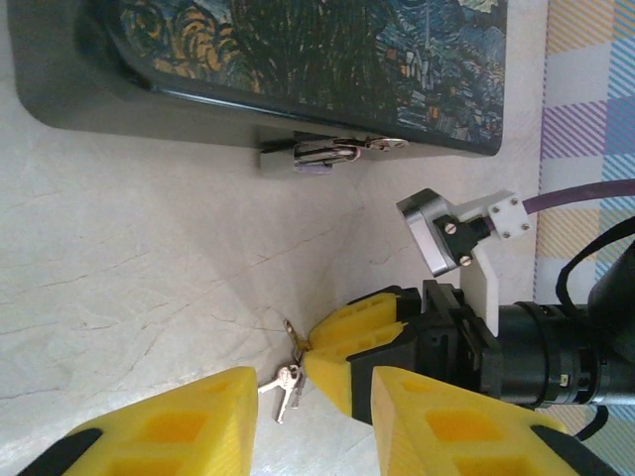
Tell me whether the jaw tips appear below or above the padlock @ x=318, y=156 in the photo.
Below
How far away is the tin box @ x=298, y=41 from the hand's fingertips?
Approximately 0.098 meters
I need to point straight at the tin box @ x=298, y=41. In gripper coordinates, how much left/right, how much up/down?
Left: 0.005 meters, up: 0.075 meters
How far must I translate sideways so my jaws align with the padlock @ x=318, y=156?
Right: 0.003 meters
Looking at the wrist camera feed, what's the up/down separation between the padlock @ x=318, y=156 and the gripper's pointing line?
Up: 0.026 meters
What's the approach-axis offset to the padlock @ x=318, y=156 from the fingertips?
Approximately 0.118 meters
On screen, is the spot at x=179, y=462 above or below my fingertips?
Below
